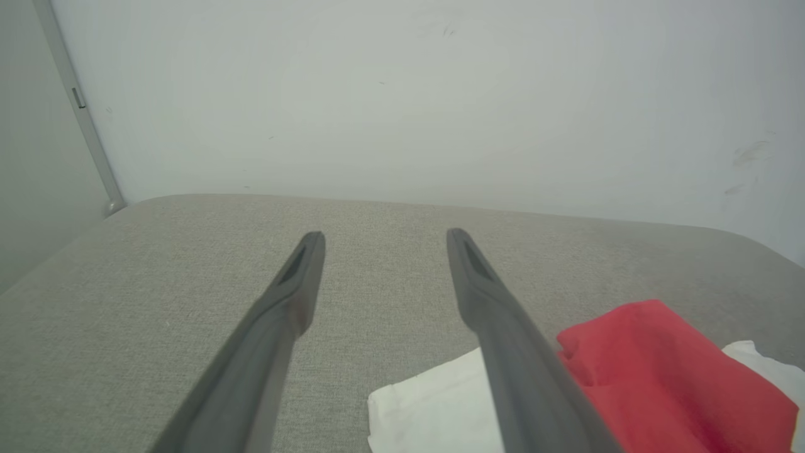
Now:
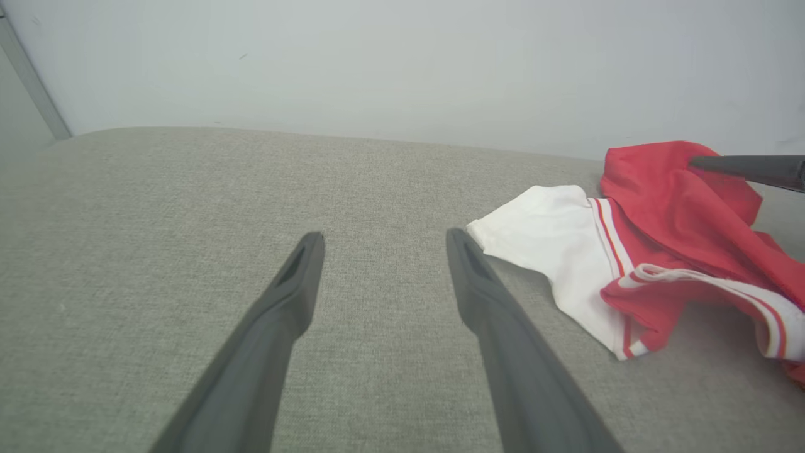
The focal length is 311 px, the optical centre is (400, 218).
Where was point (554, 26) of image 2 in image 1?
[513, 112]
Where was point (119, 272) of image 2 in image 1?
[202, 301]
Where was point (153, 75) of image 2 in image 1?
[198, 151]
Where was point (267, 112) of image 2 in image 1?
[288, 178]
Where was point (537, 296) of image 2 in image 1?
hidden
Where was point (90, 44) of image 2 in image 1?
[150, 127]
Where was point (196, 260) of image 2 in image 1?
[253, 293]
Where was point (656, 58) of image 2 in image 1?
[600, 132]
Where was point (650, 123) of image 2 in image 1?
[604, 181]
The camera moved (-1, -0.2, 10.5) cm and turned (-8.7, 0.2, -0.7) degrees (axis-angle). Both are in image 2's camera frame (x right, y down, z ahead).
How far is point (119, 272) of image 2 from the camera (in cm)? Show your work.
Same point in image 1: (202, 301)
Lens distortion: too large to triangulate
Estimated depth: about 18.6 cm
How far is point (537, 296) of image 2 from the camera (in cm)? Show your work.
Same point in image 1: hidden, so can't triangulate
Estimated depth: about 20.1 cm
